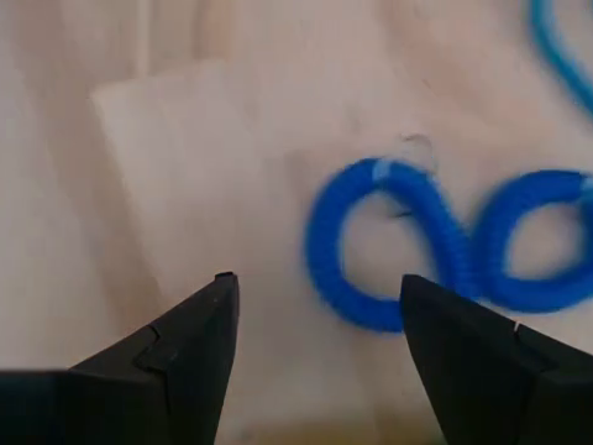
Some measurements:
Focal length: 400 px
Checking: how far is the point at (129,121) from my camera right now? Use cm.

The camera is 11.2 cm from the point at (129,121).

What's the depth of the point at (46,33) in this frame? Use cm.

Approximately 10.9 cm.

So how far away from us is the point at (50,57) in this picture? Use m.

Estimated at 0.109 m.

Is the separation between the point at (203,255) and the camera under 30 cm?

yes

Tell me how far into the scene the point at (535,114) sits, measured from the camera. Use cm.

Around 14.0 cm.

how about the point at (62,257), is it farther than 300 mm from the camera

no

